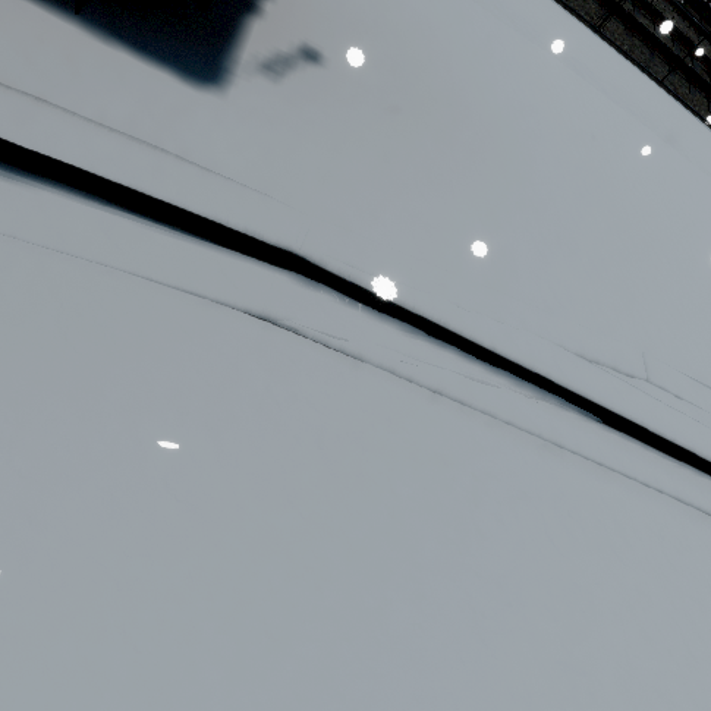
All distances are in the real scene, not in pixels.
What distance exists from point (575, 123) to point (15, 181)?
20.1 feet

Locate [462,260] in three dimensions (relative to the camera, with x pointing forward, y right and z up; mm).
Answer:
(3737, 870, 761)

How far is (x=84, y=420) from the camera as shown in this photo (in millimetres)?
2383

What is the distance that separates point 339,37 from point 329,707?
200 inches

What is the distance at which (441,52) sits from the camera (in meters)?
5.24

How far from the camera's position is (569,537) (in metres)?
3.25

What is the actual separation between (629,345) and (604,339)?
1.35 ft

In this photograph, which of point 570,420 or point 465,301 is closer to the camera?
point 465,301

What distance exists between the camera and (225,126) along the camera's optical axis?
3298 millimetres

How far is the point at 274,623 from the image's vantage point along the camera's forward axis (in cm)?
229

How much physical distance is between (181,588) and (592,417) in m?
3.34

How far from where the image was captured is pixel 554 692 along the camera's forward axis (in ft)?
8.78

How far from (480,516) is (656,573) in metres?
1.72

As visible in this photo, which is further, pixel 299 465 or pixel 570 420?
pixel 570 420

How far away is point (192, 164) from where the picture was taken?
3.00 meters

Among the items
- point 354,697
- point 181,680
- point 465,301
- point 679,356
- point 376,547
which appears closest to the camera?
point 181,680

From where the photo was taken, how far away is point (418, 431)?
10.3 feet

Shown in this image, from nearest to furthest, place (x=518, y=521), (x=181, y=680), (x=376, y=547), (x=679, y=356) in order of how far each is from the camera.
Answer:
(x=181, y=680)
(x=376, y=547)
(x=518, y=521)
(x=679, y=356)

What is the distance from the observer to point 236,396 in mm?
2750

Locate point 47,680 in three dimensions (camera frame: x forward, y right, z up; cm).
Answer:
(190, -119, -127)

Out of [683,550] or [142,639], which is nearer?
[142,639]

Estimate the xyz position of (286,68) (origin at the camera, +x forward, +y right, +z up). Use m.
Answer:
(3.89, -0.53, 2.28)

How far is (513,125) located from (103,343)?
4776 mm
